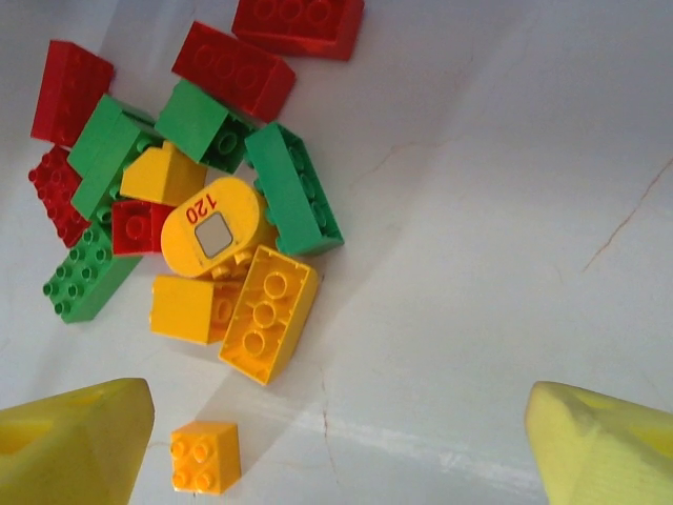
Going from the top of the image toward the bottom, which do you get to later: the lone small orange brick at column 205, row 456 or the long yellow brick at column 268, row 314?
the lone small orange brick
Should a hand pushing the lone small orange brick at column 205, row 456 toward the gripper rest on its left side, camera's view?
yes
